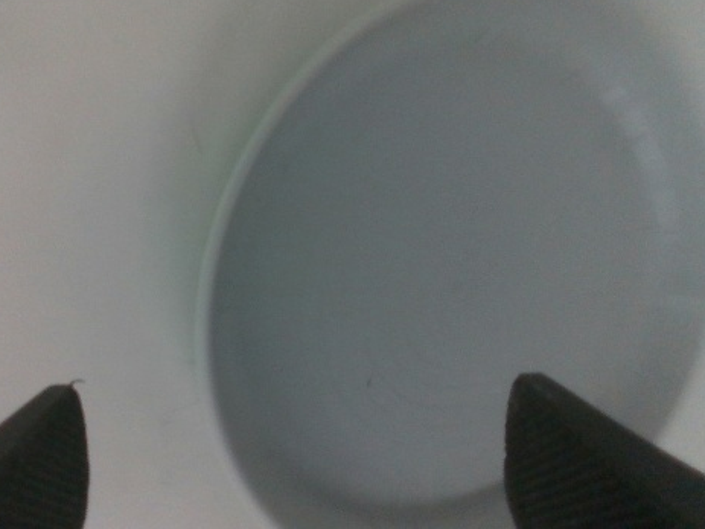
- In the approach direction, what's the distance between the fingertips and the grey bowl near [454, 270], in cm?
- Approx. 11.0 cm
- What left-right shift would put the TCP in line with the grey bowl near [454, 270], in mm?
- Right: 56 mm
